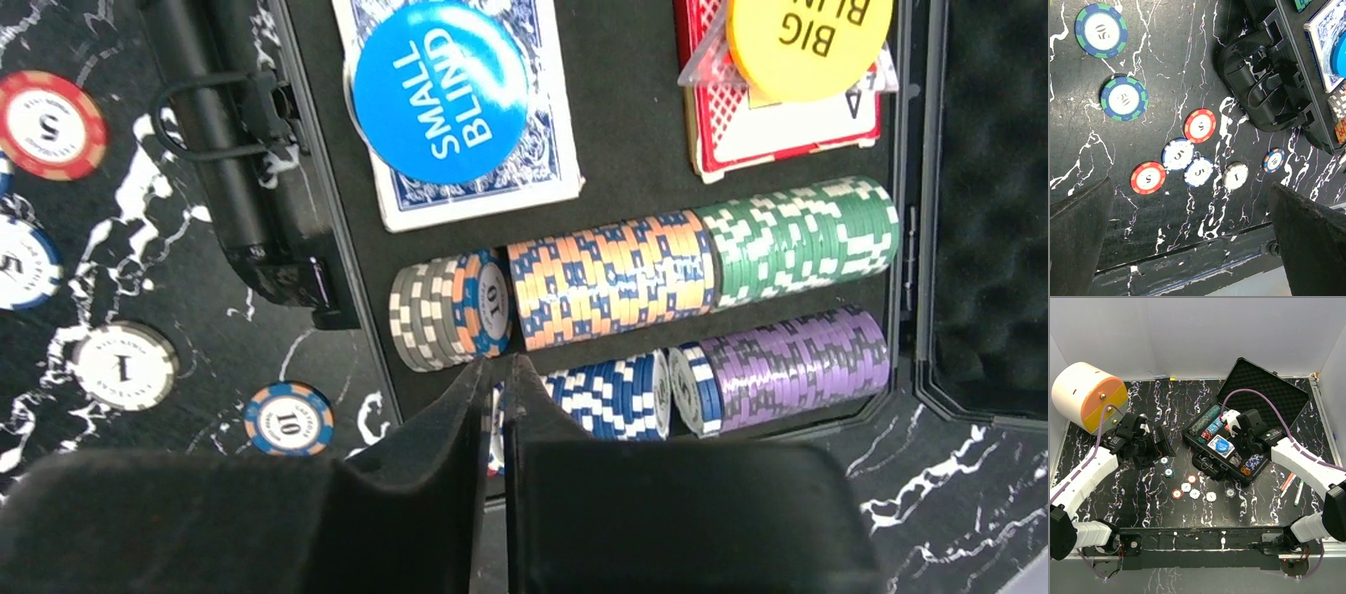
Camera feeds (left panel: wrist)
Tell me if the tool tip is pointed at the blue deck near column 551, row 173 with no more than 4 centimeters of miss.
Yes
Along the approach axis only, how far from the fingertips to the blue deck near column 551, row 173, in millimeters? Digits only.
64
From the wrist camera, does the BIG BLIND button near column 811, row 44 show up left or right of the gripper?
right
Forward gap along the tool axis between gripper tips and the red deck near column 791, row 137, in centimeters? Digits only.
7.5
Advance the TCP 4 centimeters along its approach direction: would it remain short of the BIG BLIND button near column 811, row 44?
Yes
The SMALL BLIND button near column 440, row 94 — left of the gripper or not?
Yes
